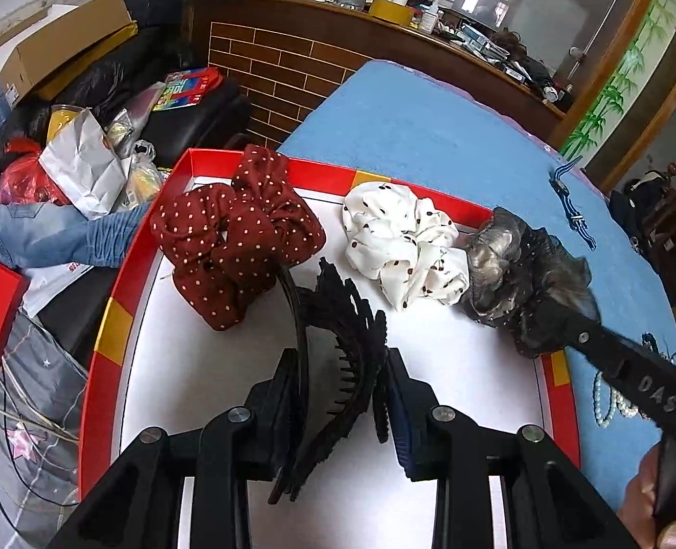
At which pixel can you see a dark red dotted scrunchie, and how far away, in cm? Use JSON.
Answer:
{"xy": [233, 241], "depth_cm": 13.1}

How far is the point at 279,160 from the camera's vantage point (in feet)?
0.531

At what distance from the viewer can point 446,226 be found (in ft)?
0.580

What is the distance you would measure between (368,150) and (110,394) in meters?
0.284

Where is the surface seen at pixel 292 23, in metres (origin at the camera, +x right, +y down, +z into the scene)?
(-0.125, -0.675, 0.591)

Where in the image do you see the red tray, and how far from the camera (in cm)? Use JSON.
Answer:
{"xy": [115, 305], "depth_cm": 10.7}

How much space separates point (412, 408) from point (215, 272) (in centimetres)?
9.9

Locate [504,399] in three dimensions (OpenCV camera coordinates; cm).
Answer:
(10.5, 7.9, 15.8)

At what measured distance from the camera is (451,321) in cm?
17.6

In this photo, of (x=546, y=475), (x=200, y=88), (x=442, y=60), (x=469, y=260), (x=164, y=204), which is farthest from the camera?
(x=200, y=88)

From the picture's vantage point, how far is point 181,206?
139 millimetres

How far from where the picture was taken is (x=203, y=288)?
12.6 centimetres

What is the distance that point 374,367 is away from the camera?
111mm

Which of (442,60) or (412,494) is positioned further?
(442,60)

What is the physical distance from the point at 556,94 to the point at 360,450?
0.830 metres

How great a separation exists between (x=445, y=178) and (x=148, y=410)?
31.4 centimetres

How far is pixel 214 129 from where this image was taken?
2.329ft

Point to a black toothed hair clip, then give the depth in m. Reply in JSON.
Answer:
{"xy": [345, 344], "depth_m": 0.123}

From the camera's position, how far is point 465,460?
58 millimetres

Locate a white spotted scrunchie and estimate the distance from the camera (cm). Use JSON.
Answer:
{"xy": [404, 246], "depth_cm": 14.5}

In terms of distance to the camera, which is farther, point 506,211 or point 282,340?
point 506,211
